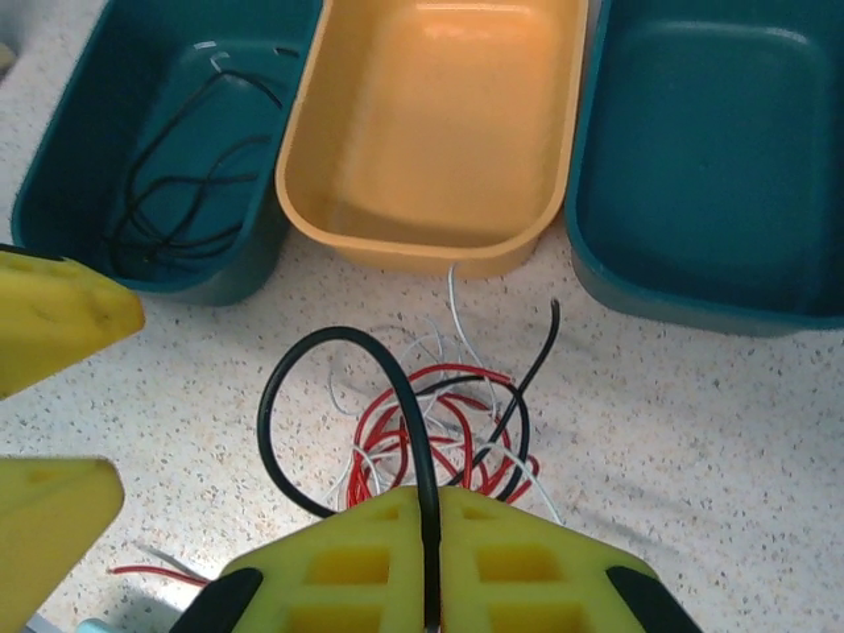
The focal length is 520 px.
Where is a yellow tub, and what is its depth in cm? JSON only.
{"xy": [426, 150], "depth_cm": 35.9}
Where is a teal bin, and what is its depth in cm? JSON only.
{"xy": [148, 187], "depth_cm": 38.2}
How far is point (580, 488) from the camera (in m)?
0.285
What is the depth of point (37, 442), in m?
0.340
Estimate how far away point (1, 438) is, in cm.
34.4
